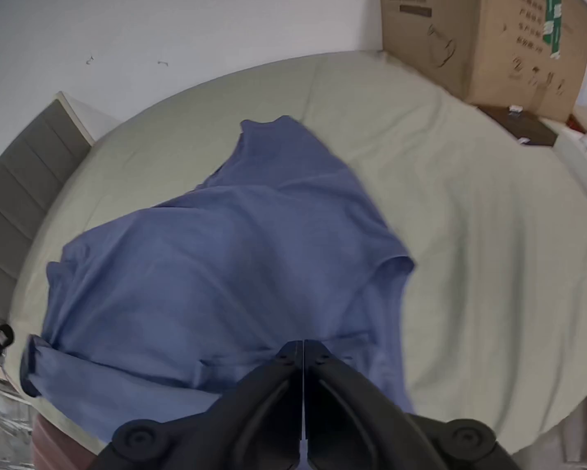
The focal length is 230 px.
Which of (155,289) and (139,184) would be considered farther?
(139,184)

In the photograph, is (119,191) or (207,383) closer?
(207,383)

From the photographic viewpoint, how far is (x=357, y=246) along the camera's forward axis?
23.2 centimetres

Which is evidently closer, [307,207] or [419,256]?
[419,256]

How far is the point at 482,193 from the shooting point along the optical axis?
247 millimetres

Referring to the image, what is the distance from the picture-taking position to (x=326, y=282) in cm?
21.4

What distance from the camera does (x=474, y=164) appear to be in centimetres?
27.9

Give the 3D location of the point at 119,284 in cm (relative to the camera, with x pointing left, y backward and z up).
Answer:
(23.8, -25.7, -6.4)

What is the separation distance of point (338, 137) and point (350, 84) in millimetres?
266

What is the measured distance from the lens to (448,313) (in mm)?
179

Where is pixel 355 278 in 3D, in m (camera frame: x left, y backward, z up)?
(-0.058, -0.212, -0.041)

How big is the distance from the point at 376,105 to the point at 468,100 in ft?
0.851

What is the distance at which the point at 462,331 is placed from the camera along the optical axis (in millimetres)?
165

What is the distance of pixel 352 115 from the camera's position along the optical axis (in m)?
0.399

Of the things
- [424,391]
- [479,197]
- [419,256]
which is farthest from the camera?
[479,197]

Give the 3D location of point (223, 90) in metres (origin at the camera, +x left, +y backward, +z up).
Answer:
(0.229, -0.651, 0.471)

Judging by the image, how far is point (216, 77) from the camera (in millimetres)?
812

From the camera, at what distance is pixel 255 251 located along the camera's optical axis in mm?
240

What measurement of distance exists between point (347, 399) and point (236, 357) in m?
0.156

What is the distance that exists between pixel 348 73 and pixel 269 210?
0.547 m

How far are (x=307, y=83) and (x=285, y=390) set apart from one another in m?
0.661

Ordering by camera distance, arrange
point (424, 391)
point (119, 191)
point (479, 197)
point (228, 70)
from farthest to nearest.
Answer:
point (228, 70) > point (119, 191) > point (479, 197) > point (424, 391)

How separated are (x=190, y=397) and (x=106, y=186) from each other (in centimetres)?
57.9
